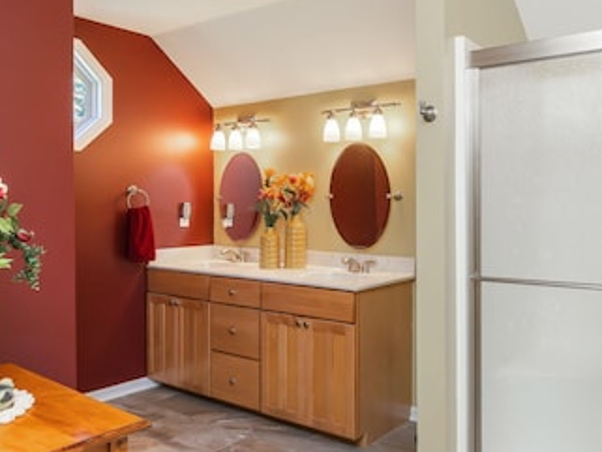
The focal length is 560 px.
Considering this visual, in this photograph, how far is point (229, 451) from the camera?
125 inches

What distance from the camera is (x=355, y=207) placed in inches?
147

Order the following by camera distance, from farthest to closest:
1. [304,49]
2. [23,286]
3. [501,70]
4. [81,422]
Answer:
1. [304,49]
2. [23,286]
3. [501,70]
4. [81,422]

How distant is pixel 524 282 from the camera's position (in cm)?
201

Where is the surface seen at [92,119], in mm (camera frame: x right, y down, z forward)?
(-1302, -698, 3947)

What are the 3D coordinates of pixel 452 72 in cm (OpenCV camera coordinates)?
(59, -59, 208)

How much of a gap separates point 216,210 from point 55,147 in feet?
7.07

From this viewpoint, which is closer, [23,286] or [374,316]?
[23,286]

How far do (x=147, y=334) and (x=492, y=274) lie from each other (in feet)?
9.32

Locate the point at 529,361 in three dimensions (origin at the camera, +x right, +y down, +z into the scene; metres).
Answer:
(0.87, 0.52, 2.03)

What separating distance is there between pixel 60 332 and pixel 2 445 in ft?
3.33

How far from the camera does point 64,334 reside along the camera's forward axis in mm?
2559

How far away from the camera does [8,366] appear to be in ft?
7.38

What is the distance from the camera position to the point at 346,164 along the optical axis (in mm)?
3782

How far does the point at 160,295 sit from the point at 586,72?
3.17 metres

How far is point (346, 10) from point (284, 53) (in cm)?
67

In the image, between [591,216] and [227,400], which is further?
[227,400]

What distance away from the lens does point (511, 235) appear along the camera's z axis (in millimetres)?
2050

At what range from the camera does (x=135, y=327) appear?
418 cm

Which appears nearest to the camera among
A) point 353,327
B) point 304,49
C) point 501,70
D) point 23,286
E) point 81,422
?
point 81,422

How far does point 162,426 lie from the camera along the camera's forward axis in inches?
140

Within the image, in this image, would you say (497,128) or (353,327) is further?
(353,327)

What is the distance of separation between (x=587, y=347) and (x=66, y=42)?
240 cm
